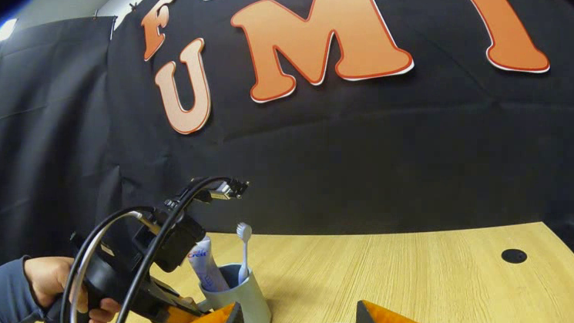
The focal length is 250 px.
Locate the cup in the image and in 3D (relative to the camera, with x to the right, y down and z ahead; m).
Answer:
(250, 306), at (-0.053, 0.221, 0.281)

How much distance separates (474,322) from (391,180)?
0.35m

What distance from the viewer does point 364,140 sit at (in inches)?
19.14

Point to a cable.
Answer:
(136, 293)

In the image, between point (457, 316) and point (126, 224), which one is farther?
point (126, 224)

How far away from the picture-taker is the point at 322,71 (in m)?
0.48

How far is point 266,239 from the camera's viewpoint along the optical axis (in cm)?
65.5

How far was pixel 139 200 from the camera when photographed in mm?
806

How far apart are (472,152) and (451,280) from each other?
0.27 metres

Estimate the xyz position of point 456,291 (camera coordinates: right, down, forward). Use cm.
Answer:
(26.6, 21.3, 26.4)

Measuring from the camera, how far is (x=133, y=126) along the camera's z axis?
2.622ft

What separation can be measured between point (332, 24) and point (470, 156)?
401mm

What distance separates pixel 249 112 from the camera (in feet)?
1.94

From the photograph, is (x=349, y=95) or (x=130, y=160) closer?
(x=349, y=95)

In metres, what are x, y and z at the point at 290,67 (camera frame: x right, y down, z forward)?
(0.007, -0.235, 0.506)

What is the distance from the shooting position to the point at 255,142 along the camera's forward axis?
24.02 inches

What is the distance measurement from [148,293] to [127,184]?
788mm

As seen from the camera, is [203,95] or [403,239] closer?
[403,239]

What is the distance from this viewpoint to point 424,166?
0.44 meters
